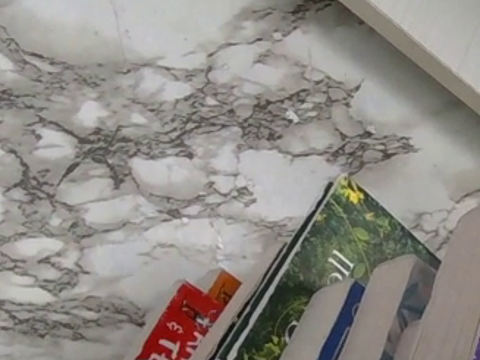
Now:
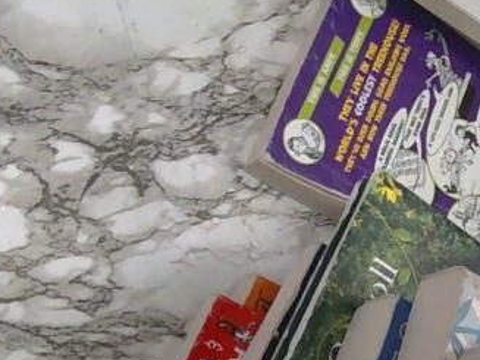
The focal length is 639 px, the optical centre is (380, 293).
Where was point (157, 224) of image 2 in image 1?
[129, 216]
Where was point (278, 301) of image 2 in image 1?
[239, 292]
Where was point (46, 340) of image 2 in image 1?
[8, 314]
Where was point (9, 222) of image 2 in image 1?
out of view
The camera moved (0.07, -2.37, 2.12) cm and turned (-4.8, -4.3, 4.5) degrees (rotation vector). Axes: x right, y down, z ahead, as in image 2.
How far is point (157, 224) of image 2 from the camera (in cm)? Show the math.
Match in image 1: (129, 216)
Lens distortion: small
With the camera's turn undone = (129, 216) rotated by (4.8, 4.3, -4.5) degrees = (173, 182)
Parallax in y = 182 - 224 = -42 px
Pixels from centre = 182 - 293 = -111 px
Depth = (focal length · move down - pixels from centre · move ahead) / parallax = (639 · (-2.37) - (-111) · 2.12) / (-42) = (-1514.43 - (-235.32)) / (-42) = -1279.11 / (-42) = 30.5 cm
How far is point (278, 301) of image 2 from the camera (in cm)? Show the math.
Match in image 1: (239, 292)
Lens distortion: small
With the camera's turn undone = (239, 292) rotated by (4.8, 4.3, -4.5) degrees = (286, 248)
Parallax in y = 248 - 301 = -53 px
Pixels from centre = 248 - 293 = -45 px
Depth = (focal length · move down - pixels from centre · move ahead) / parallax = (639 · (-2.37) - (-45) · 2.12) / (-53) = (-1514.43 - (-95.4)) / (-53) = -1419.03 / (-53) = 26.8 cm
